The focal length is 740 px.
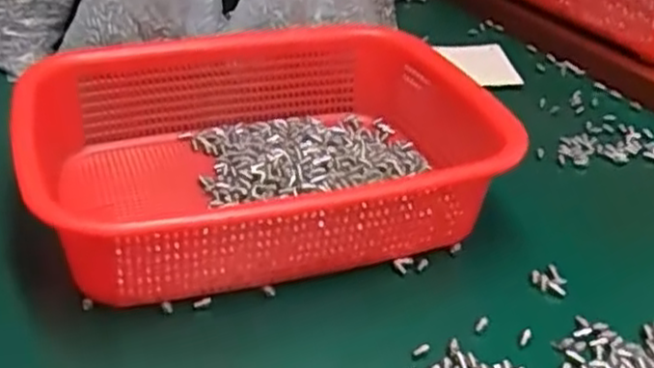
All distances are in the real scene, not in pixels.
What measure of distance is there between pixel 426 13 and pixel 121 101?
42.3 centimetres

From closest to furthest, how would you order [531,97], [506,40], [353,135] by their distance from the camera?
1. [353,135]
2. [531,97]
3. [506,40]

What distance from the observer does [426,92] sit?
56.2 cm

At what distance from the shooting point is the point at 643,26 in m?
0.652

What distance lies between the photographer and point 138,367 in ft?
1.236

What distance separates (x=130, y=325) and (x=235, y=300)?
58 mm

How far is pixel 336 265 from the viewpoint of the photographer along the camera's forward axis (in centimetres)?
42.8

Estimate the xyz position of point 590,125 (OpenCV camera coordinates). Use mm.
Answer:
(206, -47, 604)

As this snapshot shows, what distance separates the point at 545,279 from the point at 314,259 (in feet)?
0.444

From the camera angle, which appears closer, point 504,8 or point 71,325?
point 71,325

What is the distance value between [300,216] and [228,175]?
124mm

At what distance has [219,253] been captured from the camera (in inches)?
15.34

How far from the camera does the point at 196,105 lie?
1.788ft

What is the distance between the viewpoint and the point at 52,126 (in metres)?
0.492

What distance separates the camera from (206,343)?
0.387 meters

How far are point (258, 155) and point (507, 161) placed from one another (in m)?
0.177

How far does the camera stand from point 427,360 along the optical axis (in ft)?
1.280

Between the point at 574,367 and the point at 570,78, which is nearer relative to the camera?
the point at 574,367

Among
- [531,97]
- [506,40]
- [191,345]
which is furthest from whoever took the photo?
[506,40]

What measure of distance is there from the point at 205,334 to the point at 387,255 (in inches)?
4.52

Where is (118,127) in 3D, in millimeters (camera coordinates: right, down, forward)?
(-152, -41, 529)

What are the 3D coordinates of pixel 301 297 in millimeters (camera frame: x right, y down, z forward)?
(-15, 63, 420)

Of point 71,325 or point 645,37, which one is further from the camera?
point 645,37
